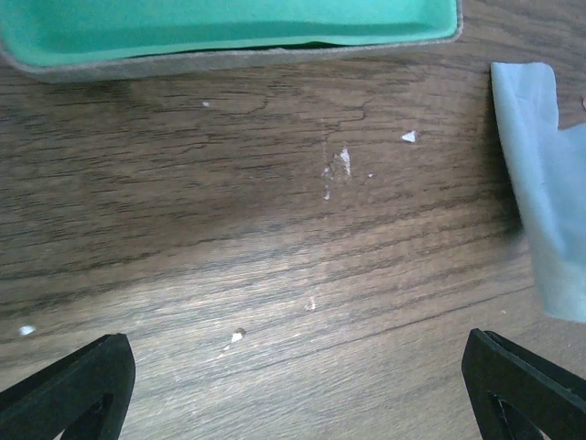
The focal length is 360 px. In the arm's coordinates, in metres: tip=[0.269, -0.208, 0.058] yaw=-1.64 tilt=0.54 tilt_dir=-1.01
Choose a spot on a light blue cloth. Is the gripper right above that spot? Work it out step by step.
Light blue cloth: pixel (544, 155)
Where the gripper would land: (242, 298)
Gap right in the image ≈ 0.167 m
Gap up in the image ≈ 0.058 m
Image right, in the arm's axes = (cos(yaw), sin(yaw)) = (cos(-1.64), sin(-1.64)) = (-0.069, -0.998)
Image up, in the arm's axes = (-sin(yaw), cos(yaw)) = (0.998, -0.069)
Move = gap right * image right + gap up * image up = 0.167 * (-0.069, -0.998) + 0.058 * (0.998, -0.069) = (0.046, -0.171) m
New position = tip + move = (0.269, -0.208) + (0.046, -0.171) = (0.315, -0.379) m
Length of the move = sqrt(0.046^2 + (-0.171)^2) = 0.177 m
Lined up (within 0.02 m)? 0.177 >= 0.02, so no
